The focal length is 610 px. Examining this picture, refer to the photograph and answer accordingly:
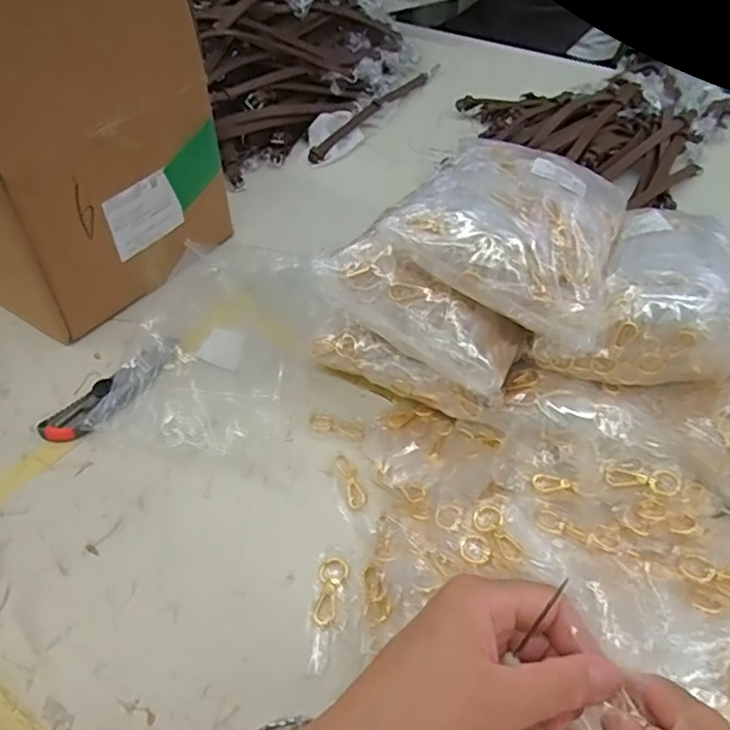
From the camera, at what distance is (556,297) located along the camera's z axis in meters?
0.465

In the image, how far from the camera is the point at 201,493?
1.675ft

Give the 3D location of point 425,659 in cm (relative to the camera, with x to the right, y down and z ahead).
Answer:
(2.9, 14.0, 29.1)

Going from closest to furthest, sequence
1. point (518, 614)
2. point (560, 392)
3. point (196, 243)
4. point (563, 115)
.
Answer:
point (518, 614)
point (560, 392)
point (196, 243)
point (563, 115)

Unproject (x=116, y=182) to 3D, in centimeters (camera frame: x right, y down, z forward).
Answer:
(-24.0, -17.6, 59.0)

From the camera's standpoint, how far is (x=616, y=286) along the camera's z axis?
499 mm

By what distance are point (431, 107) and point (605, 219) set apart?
24.10 inches

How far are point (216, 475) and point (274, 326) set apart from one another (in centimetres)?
16.4

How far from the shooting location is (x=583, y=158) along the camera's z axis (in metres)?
0.843

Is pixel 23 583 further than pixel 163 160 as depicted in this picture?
No

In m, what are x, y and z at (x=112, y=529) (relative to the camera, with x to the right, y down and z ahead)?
(-0.201, 0.131, 0.485)

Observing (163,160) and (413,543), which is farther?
(163,160)

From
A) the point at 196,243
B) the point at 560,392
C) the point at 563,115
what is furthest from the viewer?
the point at 563,115

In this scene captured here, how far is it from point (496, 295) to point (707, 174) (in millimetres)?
604

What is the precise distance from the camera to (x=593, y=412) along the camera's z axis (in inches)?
19.84

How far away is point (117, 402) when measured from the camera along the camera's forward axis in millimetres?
544

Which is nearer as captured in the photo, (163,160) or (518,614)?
(518,614)

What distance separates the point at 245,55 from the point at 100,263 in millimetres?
475

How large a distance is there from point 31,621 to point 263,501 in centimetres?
18.1

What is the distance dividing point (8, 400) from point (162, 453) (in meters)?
0.170

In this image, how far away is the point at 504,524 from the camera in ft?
1.444

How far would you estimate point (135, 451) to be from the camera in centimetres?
53.7

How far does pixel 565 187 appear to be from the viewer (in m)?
0.523
